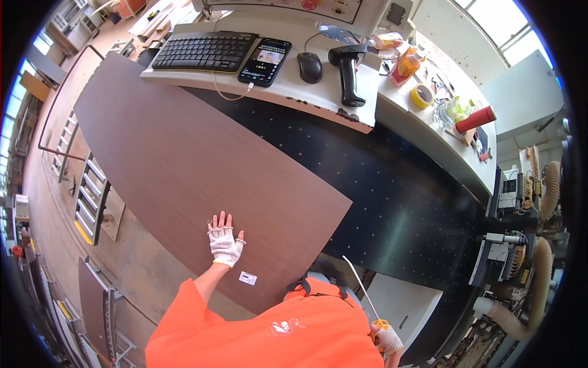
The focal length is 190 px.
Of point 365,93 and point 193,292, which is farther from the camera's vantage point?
point 365,93

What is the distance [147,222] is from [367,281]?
1.70m

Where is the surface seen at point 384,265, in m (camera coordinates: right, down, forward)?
(0.416, 0.347, 0.669)

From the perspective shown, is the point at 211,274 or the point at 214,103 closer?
the point at 211,274

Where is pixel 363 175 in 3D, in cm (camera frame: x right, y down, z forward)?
(30.4, -3.4, 70.3)

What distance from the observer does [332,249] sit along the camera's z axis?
2.211 feet

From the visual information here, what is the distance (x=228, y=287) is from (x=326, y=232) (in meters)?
0.42

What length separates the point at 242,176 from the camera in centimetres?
66.5

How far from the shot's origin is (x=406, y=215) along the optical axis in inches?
27.20

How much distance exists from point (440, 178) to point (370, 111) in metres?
0.71

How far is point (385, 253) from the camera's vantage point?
0.68 m

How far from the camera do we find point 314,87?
0.37 metres

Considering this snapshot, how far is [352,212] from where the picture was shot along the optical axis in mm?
684

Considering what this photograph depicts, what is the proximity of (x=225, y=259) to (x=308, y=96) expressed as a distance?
1.788 feet

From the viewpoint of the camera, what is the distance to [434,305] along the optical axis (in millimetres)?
672

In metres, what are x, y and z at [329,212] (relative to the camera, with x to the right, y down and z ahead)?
(0.155, 0.102, 0.664)

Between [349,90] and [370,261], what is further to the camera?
[370,261]

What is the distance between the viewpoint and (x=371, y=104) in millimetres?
378

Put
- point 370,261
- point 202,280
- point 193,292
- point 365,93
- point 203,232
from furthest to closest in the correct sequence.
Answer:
point 370,261 > point 203,232 > point 202,280 > point 365,93 > point 193,292

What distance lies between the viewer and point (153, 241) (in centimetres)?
135.3

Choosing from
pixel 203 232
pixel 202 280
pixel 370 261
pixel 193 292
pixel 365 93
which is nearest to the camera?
pixel 193 292

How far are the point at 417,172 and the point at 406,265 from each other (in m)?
0.43

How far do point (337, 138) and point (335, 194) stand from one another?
0.726 feet
